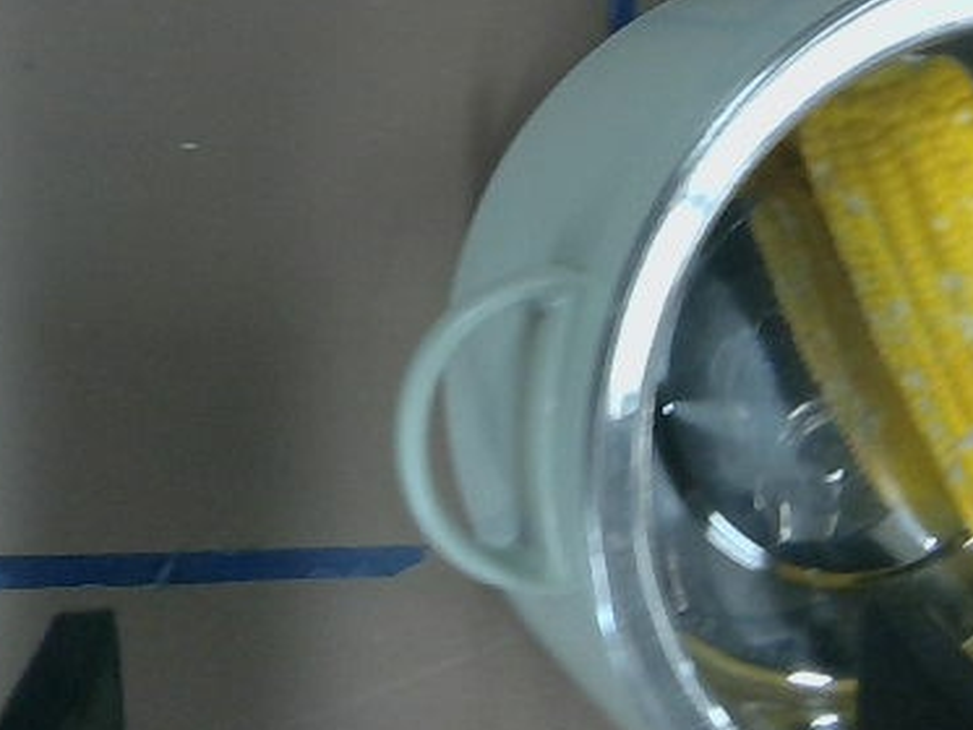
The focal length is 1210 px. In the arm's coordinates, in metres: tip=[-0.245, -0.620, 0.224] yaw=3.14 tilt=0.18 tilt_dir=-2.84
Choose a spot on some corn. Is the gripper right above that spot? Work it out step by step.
Corn: at (914, 183)
Spot straight below the gripper: (301, 343)
Error right in the image: about 0.156 m
Error up in the image: about 0.052 m
Image right, in the arm's axes = (cos(yaw), sin(yaw)) = (cos(3.14), sin(3.14)) = (-1.000, 0.002)
Image up, in the arm's axes = (-sin(yaw), cos(yaw)) = (-0.002, -1.000)
Move = error right * image right + error up * image up = 0.156 * (-1.000, 0.002) + 0.052 * (-0.002, -1.000) = (-0.156, -0.052) m
Target = tip + move = (-0.245, -0.620) + (-0.156, -0.052) = (-0.401, -0.672) m
Length of the move = sqrt((-0.156)^2 + (-0.052)^2) = 0.164 m
Lined up (within 0.02 m)? 0.164 >= 0.02, so no
